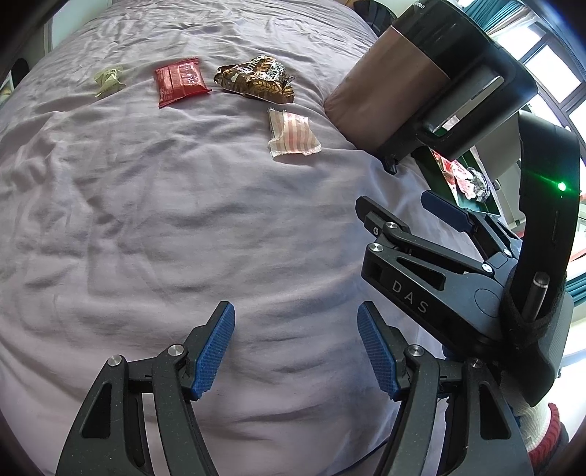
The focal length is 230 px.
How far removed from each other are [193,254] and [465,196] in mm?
468

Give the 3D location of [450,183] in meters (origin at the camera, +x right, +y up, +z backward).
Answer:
(0.265, 0.108, -0.302)

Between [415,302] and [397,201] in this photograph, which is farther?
[397,201]

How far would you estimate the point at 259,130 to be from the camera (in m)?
0.196

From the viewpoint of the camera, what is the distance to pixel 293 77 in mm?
224

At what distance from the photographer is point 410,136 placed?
0.692ft

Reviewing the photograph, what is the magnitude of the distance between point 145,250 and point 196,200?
0.051 metres

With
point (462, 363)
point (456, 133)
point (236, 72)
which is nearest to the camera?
point (462, 363)

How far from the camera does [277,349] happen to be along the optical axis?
13.5 centimetres

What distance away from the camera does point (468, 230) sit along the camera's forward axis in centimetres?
14.2

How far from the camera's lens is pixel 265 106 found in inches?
8.13

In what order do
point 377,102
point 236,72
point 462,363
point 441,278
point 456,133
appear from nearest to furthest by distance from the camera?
point 462,363 → point 441,278 → point 456,133 → point 236,72 → point 377,102

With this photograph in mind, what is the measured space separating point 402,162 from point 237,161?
0.246 metres

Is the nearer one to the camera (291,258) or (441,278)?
(441,278)

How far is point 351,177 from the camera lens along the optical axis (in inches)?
8.32

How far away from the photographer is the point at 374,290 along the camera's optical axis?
0.597 feet

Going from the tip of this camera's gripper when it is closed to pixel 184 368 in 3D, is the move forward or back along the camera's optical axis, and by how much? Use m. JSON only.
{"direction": "back", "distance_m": 0.063}

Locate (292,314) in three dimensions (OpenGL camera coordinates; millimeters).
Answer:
(-1, -46, -148)

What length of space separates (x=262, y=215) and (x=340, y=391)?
0.145 meters

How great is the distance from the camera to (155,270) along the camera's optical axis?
0.127 meters

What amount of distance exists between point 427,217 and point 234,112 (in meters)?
0.254

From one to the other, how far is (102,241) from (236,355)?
0.123 metres

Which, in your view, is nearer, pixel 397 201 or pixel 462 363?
pixel 462 363

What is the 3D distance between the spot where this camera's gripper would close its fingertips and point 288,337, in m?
0.027

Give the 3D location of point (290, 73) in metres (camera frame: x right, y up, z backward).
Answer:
(-0.004, 0.244, -0.246)

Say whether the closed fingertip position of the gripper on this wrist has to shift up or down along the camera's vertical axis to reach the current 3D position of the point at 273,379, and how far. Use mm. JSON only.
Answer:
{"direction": "down", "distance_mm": 50}

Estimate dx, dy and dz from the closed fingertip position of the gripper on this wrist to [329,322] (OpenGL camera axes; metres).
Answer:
(0.026, -0.020, -0.026)
